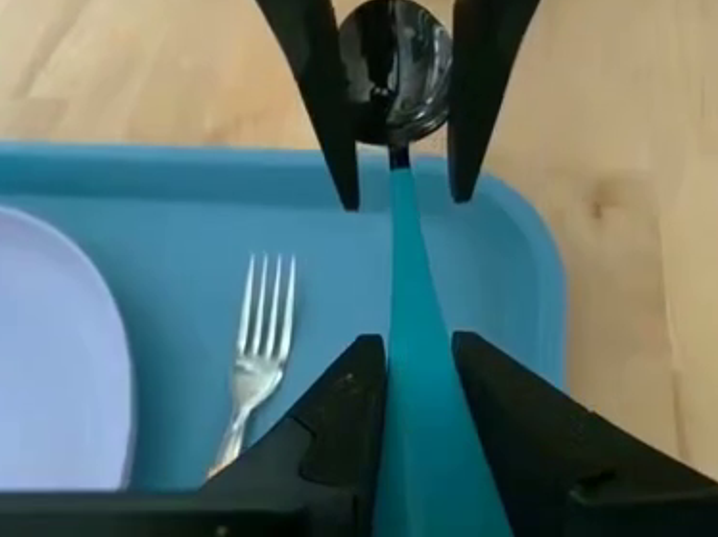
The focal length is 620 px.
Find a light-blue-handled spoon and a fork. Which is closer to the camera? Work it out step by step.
Light-blue-handled spoon: at (402, 277), depth ≈ 11.4 cm
Fork: at (252, 344), depth ≈ 27.2 cm
Compare the depths: 11.4 < 27.2
Answer: light-blue-handled spoon
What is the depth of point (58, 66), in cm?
39.7
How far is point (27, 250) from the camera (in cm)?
28.9
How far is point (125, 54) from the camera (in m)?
0.39
